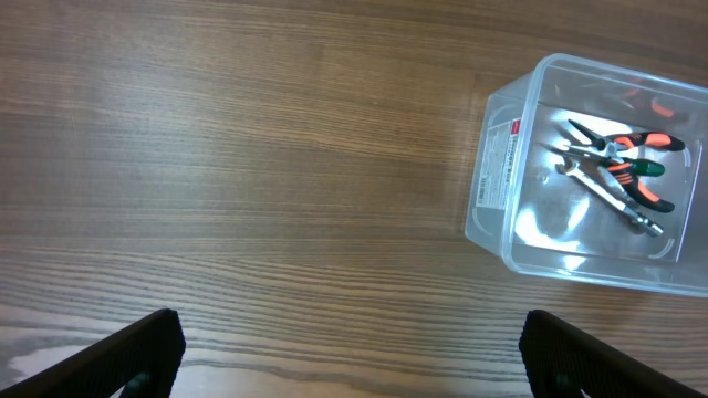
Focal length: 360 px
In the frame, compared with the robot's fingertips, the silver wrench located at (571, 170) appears higher.
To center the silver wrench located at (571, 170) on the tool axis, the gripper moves 24.8 cm right and 7.7 cm down.
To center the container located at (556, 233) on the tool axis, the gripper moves 23.4 cm right and 14.4 cm down.
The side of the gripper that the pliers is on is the right.
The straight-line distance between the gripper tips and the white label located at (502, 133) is 29.9 cm.
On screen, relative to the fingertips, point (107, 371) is lower.
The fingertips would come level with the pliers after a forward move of 30.8 cm.
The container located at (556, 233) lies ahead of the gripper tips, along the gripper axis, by 28.4 cm.
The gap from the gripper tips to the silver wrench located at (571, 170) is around 40.6 cm.
